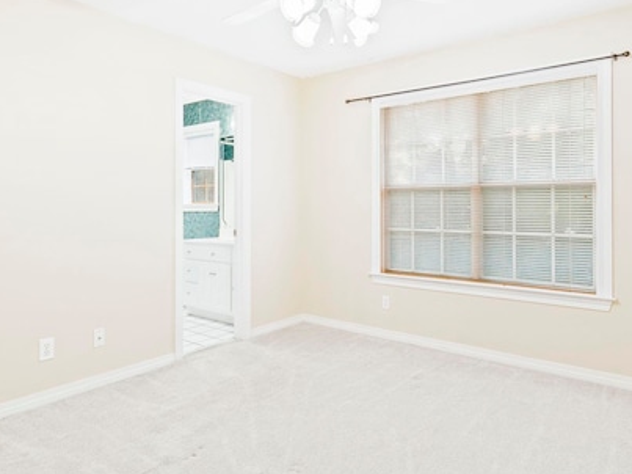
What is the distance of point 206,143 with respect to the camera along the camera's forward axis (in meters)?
6.07

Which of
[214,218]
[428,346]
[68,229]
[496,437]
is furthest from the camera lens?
[214,218]

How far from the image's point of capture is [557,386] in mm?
3377

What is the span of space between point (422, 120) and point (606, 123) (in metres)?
1.45

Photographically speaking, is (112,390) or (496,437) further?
(112,390)

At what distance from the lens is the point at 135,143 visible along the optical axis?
139 inches

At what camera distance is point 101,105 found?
3.30 meters

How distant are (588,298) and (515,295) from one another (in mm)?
497

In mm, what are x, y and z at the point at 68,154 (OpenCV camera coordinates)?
(-1611, -539, 3136)

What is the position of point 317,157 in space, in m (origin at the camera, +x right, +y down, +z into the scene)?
(0.01, -0.81, 4.94)

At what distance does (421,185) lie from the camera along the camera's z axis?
14.3ft

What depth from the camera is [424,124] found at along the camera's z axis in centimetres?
430

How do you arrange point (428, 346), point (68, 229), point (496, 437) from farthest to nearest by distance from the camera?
point (428, 346) > point (68, 229) > point (496, 437)

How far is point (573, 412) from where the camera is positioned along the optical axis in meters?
2.99

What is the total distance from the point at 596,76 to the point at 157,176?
323cm

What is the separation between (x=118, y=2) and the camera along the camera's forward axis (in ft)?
10.1

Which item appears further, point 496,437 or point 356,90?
point 356,90

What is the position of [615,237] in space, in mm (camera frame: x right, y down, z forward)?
(2000, -4, 3340)

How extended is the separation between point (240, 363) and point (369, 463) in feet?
5.51

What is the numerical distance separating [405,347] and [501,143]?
1.85 metres

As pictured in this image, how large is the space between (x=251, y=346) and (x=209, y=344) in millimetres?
380

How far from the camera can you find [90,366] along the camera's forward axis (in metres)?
3.35
